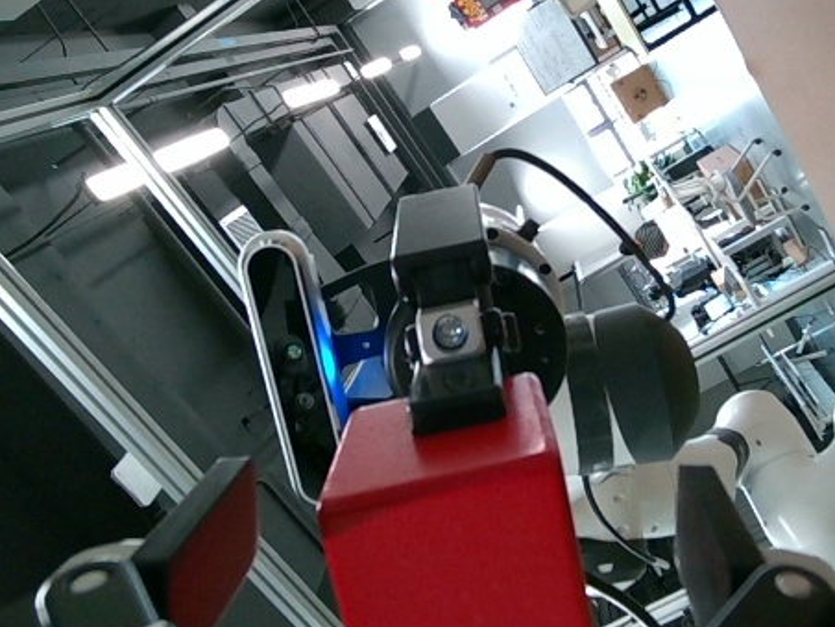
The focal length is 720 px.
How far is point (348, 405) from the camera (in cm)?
33.9
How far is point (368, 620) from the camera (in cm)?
16.5
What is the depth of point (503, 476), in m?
0.163
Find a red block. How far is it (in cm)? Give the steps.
Location: (446, 529)
Endpoints: (327, 562), (570, 514)
Size in the image = √((570 − 327)² + (562 − 514)²) = 248 px
Real size ≈ 5.7 cm
Distance from the camera = focal length × real size ÷ size in the image = 720 × 5.7 ÷ 248 = 16.5 cm
